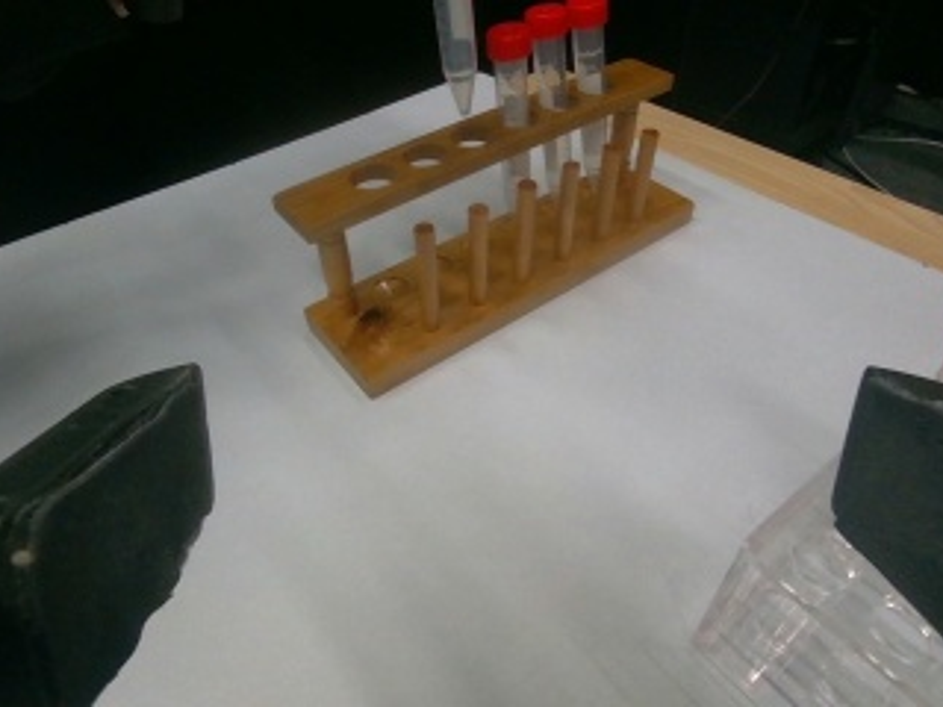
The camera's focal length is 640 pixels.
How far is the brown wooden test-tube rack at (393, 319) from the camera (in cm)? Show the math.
True size ~ 19.2 cm
Edge pixels: (329, 293), (649, 165)
Size in the image = sqrt((649 - 329)**2 + (293 - 165)**2) = 345 px
Depth = focal length * true size / size in the image = 640 * 19.2 / 345 = 35.6 cm
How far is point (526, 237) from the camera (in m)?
0.327
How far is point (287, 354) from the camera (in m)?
0.339
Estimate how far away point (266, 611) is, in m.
0.241
